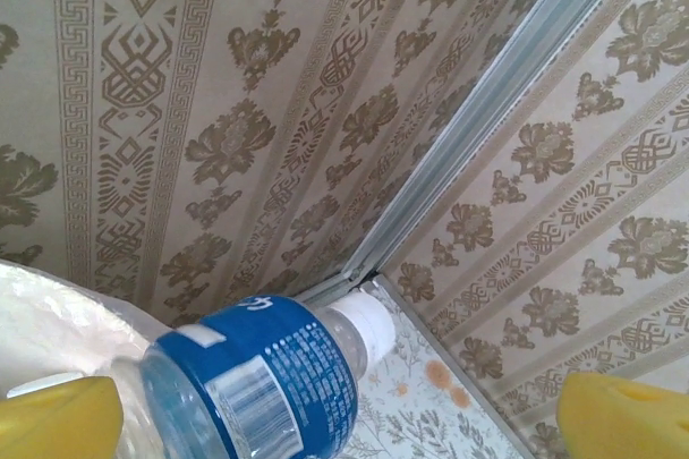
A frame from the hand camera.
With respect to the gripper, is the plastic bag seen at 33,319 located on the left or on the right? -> The lateral correction needed for the plastic bag seen at 33,319 is to the left.
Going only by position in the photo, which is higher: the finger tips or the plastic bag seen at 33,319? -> In the photo, the plastic bag seen at 33,319 appears higher than the finger tips.
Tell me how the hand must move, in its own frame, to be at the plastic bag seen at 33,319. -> The fingertips will meet the plastic bag seen at 33,319 after a gripper-frame move of 133 mm left, 46 mm down and 87 mm forward.
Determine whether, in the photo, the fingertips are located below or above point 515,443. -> In the photo, the fingertips are above point 515,443.
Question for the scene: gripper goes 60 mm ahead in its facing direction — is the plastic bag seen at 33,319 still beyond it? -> yes
